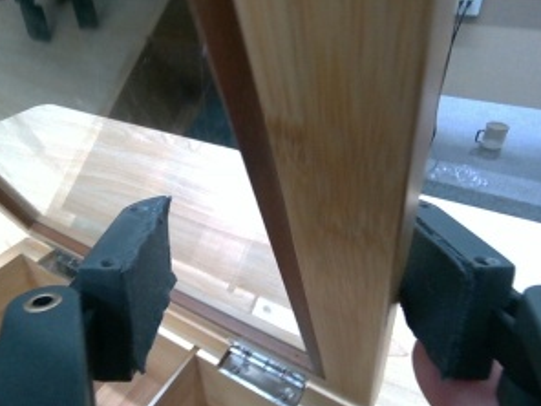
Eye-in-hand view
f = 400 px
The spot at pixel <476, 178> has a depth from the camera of 65.0 inches.
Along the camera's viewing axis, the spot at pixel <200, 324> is 7.5 inches out.
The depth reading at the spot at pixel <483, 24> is 51.1 inches.
